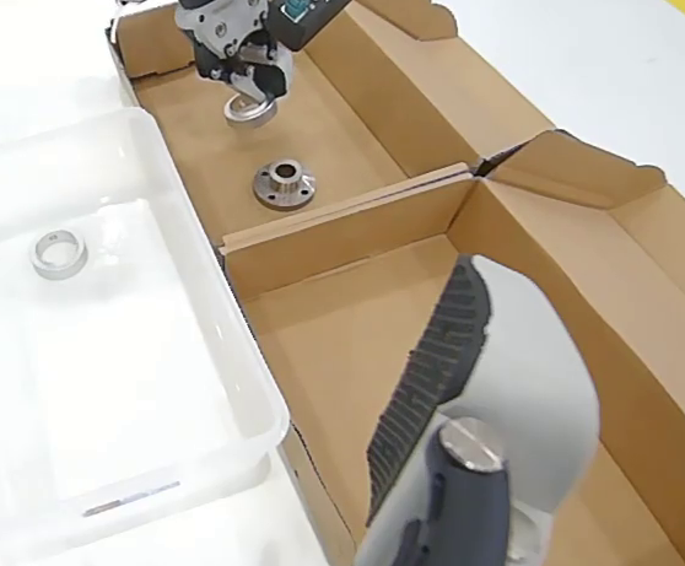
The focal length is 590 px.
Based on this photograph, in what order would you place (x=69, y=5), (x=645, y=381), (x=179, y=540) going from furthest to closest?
(x=69, y=5) > (x=645, y=381) > (x=179, y=540)

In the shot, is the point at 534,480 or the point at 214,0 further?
the point at 214,0

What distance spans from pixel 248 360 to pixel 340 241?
0.526 ft

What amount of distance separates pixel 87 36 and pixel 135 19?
10.9cm

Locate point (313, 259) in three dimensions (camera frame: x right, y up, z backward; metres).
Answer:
(-0.026, 0.019, -0.482)

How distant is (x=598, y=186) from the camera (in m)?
0.605

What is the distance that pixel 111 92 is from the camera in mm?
593

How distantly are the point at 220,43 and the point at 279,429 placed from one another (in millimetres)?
328

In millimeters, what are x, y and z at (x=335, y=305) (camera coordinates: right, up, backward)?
(-9, -17, -489)

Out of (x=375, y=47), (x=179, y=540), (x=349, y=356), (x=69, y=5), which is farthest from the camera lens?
(x=69, y=5)

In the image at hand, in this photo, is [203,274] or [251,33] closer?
[203,274]

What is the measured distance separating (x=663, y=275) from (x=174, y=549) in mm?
482

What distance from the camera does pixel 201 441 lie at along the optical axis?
41.0 cm

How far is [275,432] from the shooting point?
326 millimetres

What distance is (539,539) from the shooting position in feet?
0.284

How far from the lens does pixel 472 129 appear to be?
1.849 ft

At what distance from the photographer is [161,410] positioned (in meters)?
0.418

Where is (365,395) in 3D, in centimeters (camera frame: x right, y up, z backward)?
(1.3, -8.2, -44.9)

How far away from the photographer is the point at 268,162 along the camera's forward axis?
0.569 metres

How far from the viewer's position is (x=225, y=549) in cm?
37.6

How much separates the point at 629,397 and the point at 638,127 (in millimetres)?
1476

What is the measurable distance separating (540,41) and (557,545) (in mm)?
1763

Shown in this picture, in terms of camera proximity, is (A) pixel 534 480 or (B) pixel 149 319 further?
(B) pixel 149 319
